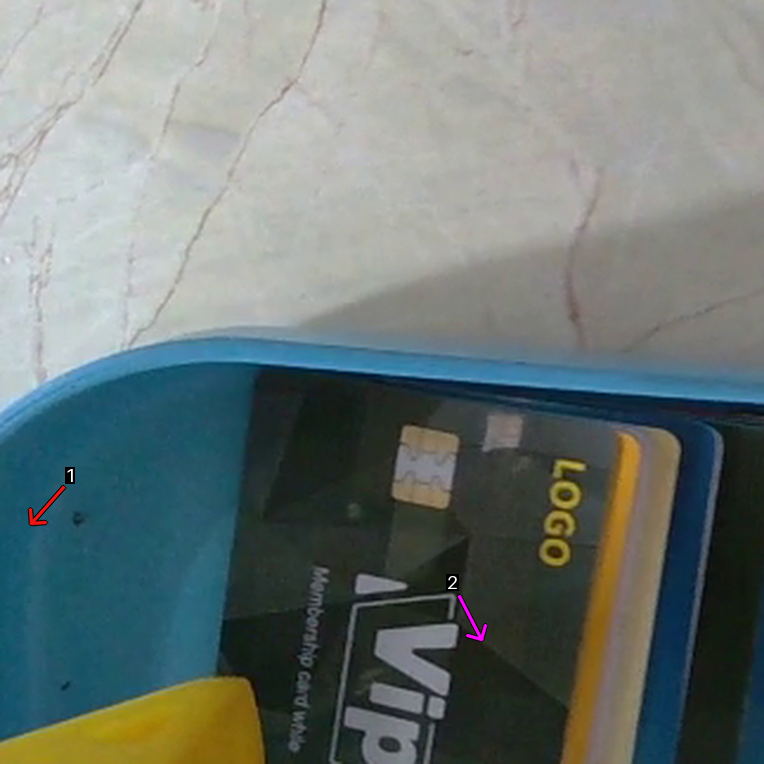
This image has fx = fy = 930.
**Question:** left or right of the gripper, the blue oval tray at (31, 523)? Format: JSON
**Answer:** {"estimate": "left"}

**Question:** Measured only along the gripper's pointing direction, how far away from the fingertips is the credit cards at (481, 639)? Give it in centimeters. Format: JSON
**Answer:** {"estimate_cm": 3.6}

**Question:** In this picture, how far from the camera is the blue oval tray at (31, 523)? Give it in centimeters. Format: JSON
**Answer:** {"estimate_cm": 12.9}

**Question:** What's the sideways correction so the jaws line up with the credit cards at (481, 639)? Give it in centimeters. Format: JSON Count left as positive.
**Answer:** {"left_cm": 0.6}

